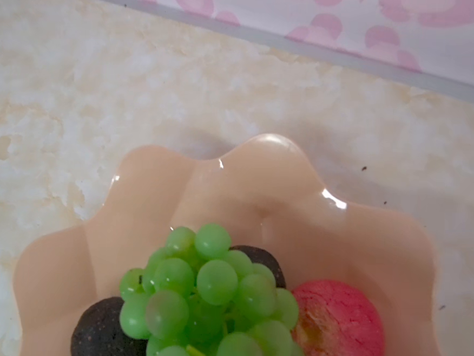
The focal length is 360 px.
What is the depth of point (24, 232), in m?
0.32
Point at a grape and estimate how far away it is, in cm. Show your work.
Location: (217, 282)
Opposite edges: (197, 276), (236, 289)
Apparent span = √((236 − 197)² + (289 − 276)²) = 41 px
Actual span ≈ 1.8 cm
Depth = focal length × actual span ÷ apparent span = 360 × 1.8 ÷ 41 = 15.8 cm
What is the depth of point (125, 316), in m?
0.17
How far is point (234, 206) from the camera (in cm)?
25.8
